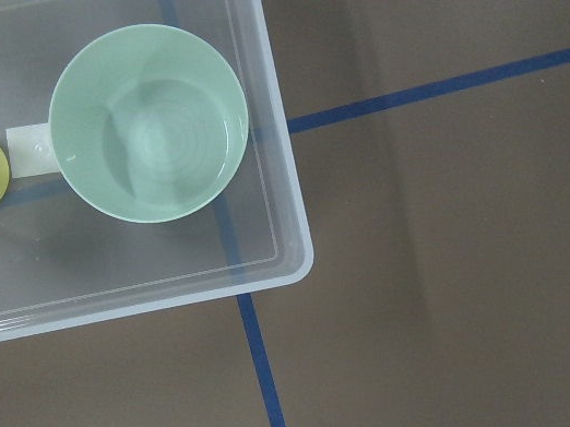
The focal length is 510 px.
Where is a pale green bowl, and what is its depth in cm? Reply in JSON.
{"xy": [150, 115], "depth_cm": 35.0}
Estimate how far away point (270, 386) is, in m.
0.349
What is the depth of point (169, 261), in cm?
34.9
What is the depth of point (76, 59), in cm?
30.4
